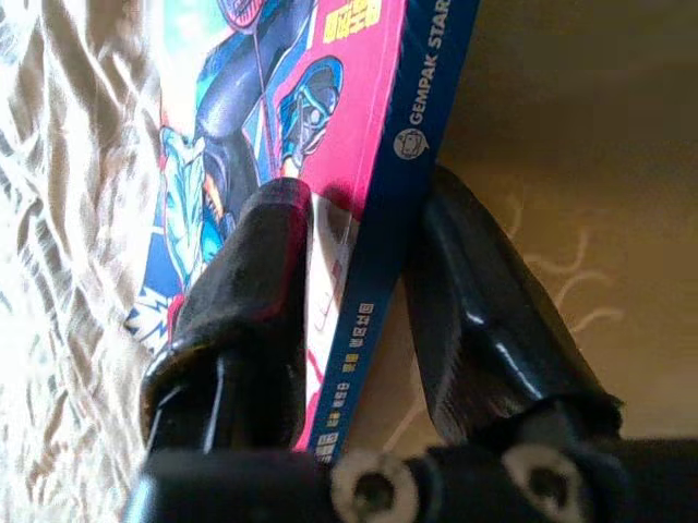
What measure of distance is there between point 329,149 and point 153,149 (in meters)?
0.14

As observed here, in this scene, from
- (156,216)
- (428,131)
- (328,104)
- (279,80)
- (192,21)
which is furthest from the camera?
(156,216)

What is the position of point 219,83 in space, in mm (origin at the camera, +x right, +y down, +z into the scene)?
(-46, -61, 153)

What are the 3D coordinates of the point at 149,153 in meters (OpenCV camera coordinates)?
(-0.092, -0.048, 0.201)

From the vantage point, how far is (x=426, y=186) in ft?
0.25

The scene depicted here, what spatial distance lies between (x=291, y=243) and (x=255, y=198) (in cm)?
1.7

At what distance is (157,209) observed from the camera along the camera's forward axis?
8.43 inches

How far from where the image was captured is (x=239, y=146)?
148 mm

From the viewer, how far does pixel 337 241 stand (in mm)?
88

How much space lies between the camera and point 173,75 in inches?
7.54

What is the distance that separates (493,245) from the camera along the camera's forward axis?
6.5 cm

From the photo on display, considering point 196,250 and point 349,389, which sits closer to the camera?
point 349,389

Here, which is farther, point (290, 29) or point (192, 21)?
point (192, 21)

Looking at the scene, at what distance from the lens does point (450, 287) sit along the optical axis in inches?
2.45

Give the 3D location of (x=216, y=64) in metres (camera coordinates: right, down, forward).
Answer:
(-0.047, -0.068, 0.153)

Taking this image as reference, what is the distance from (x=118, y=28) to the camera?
18.8 cm

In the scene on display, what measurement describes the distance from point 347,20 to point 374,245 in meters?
0.04

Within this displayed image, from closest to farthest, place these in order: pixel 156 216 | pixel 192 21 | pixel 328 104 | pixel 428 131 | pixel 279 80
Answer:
pixel 428 131, pixel 328 104, pixel 279 80, pixel 192 21, pixel 156 216

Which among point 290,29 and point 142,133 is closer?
point 290,29

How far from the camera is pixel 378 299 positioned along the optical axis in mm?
90

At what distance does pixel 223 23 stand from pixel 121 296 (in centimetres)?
16.0

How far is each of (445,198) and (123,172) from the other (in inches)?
7.35
